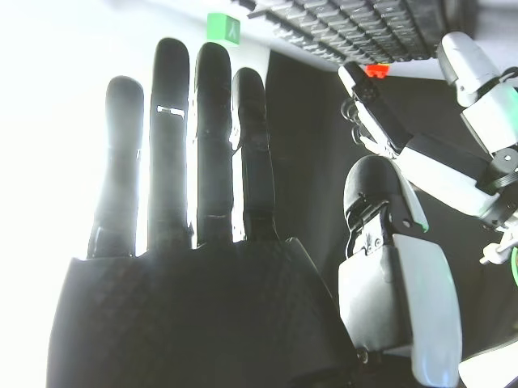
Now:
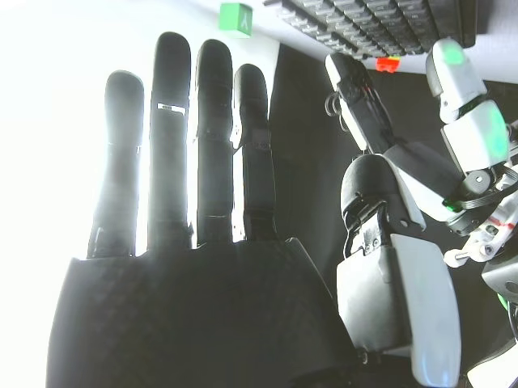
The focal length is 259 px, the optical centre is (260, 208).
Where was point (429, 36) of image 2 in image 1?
[416, 44]
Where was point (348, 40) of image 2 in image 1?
[335, 49]
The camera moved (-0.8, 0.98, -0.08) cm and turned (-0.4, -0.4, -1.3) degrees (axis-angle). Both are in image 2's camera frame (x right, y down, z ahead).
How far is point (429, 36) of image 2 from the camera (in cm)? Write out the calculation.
Same point in image 1: (416, 44)
Lens distortion: too large to triangulate
Depth by eye ≈ 23.1 cm
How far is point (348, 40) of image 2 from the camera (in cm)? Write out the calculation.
Same point in image 1: (335, 49)
Lens distortion: too large to triangulate
Depth by eye ≈ 26.2 cm
